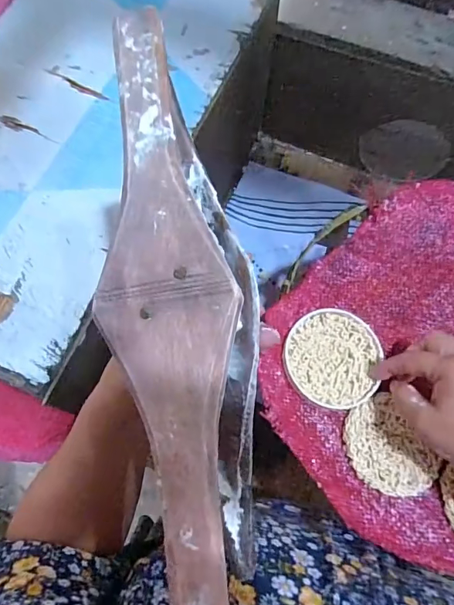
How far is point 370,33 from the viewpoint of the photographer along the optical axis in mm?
675

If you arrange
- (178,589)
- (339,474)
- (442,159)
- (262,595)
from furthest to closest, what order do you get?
1. (442,159)
2. (339,474)
3. (262,595)
4. (178,589)

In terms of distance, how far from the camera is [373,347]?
395 millimetres

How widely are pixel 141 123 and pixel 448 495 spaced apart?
14.01 inches

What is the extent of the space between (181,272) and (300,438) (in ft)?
0.779

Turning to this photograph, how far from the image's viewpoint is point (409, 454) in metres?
0.364

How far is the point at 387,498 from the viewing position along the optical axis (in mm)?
356

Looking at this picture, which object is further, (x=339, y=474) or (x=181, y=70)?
(x=181, y=70)

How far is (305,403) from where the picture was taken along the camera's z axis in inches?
15.03

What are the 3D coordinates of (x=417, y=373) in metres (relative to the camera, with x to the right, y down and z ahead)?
(0.144, 0.055, 0.340)

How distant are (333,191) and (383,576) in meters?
0.538

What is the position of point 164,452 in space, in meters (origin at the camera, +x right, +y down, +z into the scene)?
(-0.025, 0.061, 0.172)

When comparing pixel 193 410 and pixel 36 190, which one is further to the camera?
pixel 36 190

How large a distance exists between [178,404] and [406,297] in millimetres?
314

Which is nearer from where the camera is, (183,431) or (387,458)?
(183,431)

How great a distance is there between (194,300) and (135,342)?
3.1cm

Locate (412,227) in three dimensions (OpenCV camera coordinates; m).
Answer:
(0.179, -0.072, 0.441)

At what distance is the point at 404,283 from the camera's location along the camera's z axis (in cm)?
42.7

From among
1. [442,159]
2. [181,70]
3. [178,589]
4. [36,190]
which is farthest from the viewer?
[442,159]

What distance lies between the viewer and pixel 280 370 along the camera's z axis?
0.385 meters

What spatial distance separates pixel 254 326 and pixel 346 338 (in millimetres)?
200

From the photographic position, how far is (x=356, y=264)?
43.2 centimetres

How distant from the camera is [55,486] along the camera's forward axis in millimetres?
307
